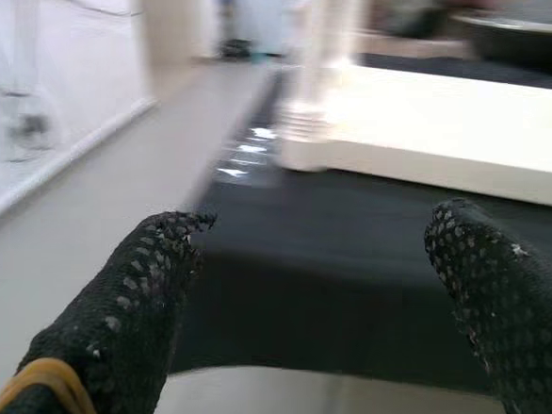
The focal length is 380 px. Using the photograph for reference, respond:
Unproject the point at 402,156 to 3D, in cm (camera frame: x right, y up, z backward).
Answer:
(12.2, 4.9, -36.1)

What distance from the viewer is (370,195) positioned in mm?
352

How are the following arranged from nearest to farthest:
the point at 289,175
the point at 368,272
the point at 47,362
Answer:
the point at 47,362 → the point at 368,272 → the point at 289,175

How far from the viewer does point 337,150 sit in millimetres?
373

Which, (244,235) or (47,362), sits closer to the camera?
(47,362)

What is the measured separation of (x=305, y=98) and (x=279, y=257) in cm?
15.7

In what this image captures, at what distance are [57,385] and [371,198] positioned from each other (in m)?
0.32

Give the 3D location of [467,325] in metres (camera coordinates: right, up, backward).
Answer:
(0.042, -0.026, -0.082)

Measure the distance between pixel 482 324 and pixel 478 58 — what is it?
3.445 feet

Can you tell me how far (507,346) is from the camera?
0.225ft

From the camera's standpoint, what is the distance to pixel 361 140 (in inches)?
15.05

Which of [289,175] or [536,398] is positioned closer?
[536,398]

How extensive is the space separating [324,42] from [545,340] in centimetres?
31.4

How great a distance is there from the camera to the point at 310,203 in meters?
0.34

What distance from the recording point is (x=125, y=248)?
0.07 m

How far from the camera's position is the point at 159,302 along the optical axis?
73 millimetres

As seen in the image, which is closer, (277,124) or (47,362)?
(47,362)

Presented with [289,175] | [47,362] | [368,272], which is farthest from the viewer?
[289,175]

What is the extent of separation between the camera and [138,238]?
7.9 centimetres

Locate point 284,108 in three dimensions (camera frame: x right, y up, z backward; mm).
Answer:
(8, 94, -361)

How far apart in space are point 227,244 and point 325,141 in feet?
0.49

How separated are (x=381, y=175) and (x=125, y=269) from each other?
34.3 centimetres

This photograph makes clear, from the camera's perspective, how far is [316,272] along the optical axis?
272 millimetres
